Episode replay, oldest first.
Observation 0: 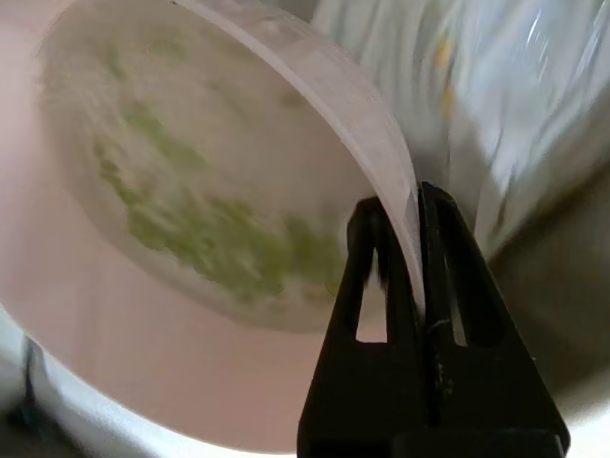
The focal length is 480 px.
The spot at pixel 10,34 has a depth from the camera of 14.3 cm.
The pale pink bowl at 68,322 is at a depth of 18.2 cm.
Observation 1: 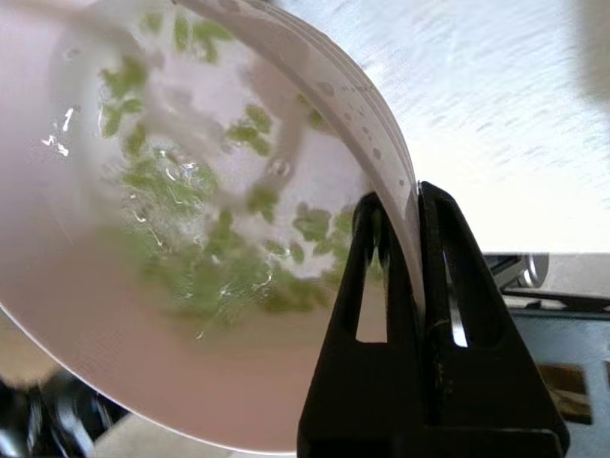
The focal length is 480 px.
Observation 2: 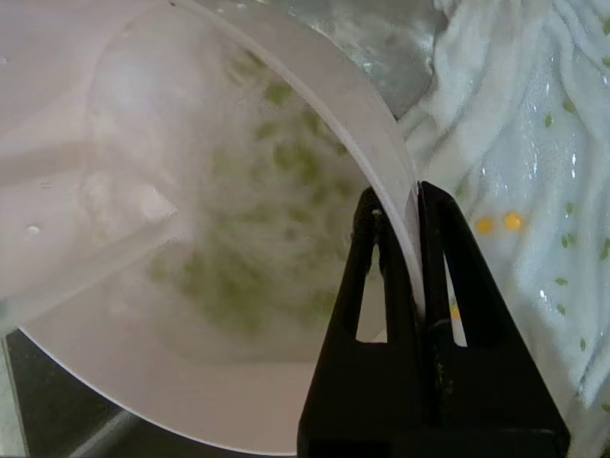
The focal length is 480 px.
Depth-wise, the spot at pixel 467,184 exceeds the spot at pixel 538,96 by 4.5 cm.
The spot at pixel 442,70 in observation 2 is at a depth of 28.6 cm.
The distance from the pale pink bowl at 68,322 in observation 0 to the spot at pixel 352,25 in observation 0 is 29.0 cm.
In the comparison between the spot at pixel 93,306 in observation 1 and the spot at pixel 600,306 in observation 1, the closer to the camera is the spot at pixel 93,306 in observation 1.
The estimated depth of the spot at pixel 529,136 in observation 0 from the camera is 36.5 cm.
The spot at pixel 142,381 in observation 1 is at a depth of 19.1 cm.
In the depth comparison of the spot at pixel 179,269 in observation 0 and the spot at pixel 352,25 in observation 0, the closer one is the spot at pixel 179,269 in observation 0.
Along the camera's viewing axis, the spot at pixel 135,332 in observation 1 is 19.9 cm out.
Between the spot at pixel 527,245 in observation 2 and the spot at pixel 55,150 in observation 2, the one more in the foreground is the spot at pixel 55,150 in observation 2.
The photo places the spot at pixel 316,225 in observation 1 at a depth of 17.2 cm.
